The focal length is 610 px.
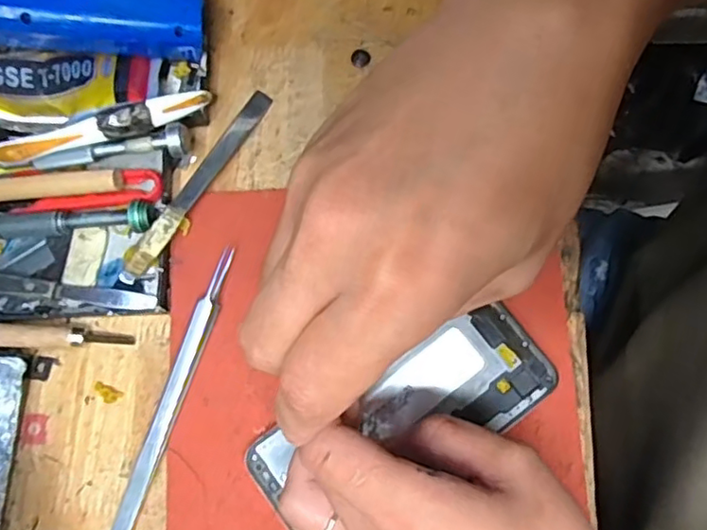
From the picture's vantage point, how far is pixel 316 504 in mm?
248

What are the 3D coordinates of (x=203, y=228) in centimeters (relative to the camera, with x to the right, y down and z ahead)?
(-8.0, -2.0, 32.9)

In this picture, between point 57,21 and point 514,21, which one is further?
point 57,21

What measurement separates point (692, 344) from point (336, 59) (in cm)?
24.8

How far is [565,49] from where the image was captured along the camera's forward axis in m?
0.159

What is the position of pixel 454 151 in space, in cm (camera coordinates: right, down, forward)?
(2.6, -2.9, 15.6)

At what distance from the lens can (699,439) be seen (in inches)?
11.61

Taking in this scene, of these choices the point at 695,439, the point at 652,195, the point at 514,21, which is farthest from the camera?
the point at 652,195

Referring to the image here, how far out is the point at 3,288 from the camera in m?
0.312

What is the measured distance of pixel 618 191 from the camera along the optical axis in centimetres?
95.3

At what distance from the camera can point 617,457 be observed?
0.361 meters

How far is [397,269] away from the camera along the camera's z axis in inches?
5.91

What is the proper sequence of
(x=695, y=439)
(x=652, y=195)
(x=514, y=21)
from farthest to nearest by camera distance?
1. (x=652, y=195)
2. (x=695, y=439)
3. (x=514, y=21)

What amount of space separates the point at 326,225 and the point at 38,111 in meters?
0.243

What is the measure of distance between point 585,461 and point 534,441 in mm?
29

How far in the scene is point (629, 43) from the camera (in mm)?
164

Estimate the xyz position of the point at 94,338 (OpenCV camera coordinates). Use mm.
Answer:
(-135, 38, 322)

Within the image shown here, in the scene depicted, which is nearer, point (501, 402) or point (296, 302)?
point (296, 302)

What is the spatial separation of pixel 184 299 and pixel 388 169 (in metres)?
0.197

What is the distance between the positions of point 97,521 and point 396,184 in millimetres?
251

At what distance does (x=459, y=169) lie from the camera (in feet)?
0.506

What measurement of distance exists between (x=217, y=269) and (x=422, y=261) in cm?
18.5

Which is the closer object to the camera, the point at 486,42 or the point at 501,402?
the point at 486,42
